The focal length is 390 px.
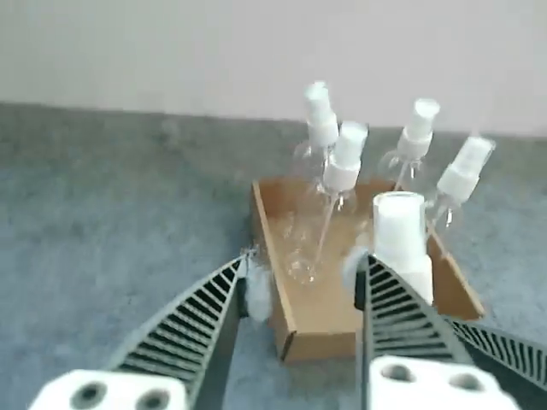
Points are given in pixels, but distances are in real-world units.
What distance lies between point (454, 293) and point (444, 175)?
0.11 m

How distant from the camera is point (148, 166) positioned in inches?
15.63

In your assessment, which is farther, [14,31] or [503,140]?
[503,140]

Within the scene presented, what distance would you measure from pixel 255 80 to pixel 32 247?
302 millimetres

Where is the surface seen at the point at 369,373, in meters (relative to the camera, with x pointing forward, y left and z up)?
(0.076, -0.019, -0.033)

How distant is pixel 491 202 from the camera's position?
431 mm

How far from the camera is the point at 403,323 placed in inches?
3.67

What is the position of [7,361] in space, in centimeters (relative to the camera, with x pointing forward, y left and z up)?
(24.9, 17.2, -10.2)

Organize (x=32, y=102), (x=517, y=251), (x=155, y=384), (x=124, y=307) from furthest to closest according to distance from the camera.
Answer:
(x=32, y=102)
(x=517, y=251)
(x=124, y=307)
(x=155, y=384)

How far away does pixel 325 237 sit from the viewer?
35.8cm

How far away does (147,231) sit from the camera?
338 millimetres

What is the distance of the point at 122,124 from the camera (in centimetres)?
44.0

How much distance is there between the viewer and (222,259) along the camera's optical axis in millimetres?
328

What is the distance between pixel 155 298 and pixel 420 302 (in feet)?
0.78

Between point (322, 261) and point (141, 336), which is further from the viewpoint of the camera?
point (322, 261)

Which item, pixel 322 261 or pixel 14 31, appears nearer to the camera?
pixel 322 261

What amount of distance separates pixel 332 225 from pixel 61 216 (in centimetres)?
24.3

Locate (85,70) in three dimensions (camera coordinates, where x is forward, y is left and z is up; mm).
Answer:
(439, 213, 152)

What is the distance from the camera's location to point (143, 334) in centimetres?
9.2

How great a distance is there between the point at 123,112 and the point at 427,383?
1.501 feet

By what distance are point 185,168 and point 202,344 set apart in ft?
1.07

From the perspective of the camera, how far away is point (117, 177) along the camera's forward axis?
1.244ft

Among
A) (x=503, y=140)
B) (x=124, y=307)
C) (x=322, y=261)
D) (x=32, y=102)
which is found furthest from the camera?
(x=503, y=140)
